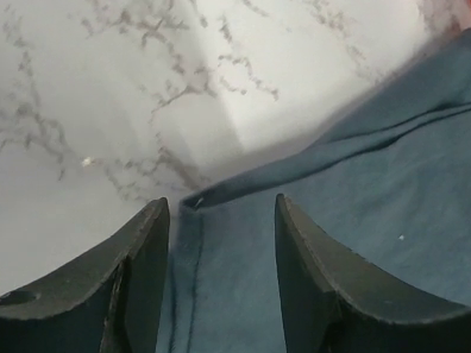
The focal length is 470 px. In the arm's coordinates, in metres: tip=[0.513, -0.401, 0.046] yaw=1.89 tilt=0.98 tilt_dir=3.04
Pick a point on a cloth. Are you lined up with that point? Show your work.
Cloth: at (399, 180)
Where the gripper would land if lowered vertically: (204, 203)
Gap right in the picture ~ 0.106 m
Gap up in the picture ~ 0.003 m
Picture right, in the arm's axes = (cos(yaw), sin(yaw)) = (cos(1.89), sin(1.89)) = (-0.314, 0.949)
Picture up, in the arm's axes = (-sin(yaw), cos(yaw)) = (-0.949, -0.314)
Move = gap right * picture right + gap up * picture up = 0.106 * (-0.314, 0.949) + 0.003 * (-0.949, -0.314) = (-0.036, 0.100) m
Goal = tip + move = (0.513, -0.401) + (-0.036, 0.100) = (0.477, -0.301) m
Distance to move = sqrt((-0.036)**2 + 0.100**2) = 0.106 m
Lined up (within 0.02 m)? 0.106 >= 0.02, so no
